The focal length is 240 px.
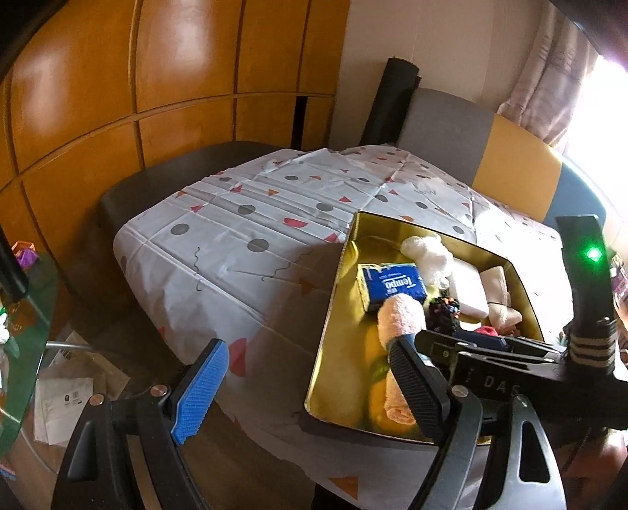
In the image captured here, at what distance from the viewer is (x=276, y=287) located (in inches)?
10.61

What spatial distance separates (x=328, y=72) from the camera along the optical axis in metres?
0.979

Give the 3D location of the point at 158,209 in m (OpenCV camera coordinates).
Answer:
(-0.272, -0.116, 0.366)

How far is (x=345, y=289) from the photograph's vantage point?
10.93 inches

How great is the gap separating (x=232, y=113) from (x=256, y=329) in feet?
2.754

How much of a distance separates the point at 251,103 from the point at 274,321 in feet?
2.950

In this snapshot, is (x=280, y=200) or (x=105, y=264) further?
(x=105, y=264)

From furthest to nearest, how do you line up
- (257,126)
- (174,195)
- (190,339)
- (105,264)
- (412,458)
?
(257,126)
(105,264)
(174,195)
(190,339)
(412,458)

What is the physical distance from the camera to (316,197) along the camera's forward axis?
43.1 centimetres

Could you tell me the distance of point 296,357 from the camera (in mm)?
211

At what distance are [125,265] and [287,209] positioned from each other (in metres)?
0.281

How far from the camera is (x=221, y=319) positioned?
23.0 cm

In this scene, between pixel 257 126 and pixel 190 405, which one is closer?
pixel 190 405

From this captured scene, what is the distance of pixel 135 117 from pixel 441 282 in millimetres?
796

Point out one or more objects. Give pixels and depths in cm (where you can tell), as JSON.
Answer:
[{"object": "floor", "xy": [222, 458]}, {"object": "glass side table", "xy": [24, 334]}, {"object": "patterned tablecloth", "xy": [243, 219], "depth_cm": 36.0}]

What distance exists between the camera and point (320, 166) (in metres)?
0.558

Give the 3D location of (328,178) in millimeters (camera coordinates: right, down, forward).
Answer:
(44, -213, 510)

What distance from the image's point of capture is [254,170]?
510 millimetres
